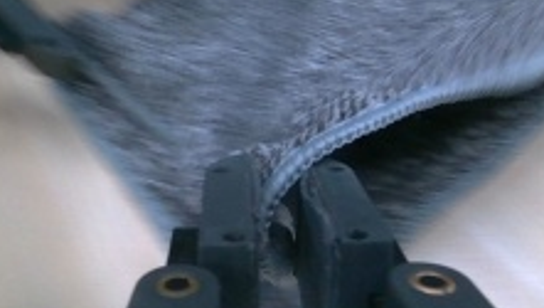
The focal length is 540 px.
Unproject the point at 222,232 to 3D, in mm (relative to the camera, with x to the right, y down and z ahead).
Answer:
(-8, 12, 80)

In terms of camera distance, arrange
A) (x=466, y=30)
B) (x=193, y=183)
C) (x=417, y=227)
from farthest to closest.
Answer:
(x=466, y=30) > (x=193, y=183) > (x=417, y=227)

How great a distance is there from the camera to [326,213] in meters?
0.084

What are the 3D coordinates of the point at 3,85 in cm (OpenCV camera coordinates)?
(-10.5, -2.7, 20.2)

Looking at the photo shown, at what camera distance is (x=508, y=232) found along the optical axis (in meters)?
0.143

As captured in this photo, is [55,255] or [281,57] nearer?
[55,255]

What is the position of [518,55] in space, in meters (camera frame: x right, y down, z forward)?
(0.073, -0.029, 0.168)

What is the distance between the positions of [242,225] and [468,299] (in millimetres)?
33

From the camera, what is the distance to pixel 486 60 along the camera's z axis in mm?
167

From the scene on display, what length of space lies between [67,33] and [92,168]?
67 millimetres

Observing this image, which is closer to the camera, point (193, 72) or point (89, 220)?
point (89, 220)

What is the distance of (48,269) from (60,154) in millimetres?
43

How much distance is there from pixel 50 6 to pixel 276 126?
5.08 inches

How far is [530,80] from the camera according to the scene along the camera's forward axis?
161mm

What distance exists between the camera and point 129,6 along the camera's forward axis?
0.702 feet

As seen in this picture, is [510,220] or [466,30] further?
[466,30]

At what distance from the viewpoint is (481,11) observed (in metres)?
0.181

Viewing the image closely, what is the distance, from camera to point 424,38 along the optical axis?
0.584 feet

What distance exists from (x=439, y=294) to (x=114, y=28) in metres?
0.172

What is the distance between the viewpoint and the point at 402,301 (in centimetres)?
6.7

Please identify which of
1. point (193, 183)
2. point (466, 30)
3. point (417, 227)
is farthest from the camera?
point (466, 30)

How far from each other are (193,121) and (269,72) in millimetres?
31

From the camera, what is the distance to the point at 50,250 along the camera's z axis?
15.7 centimetres
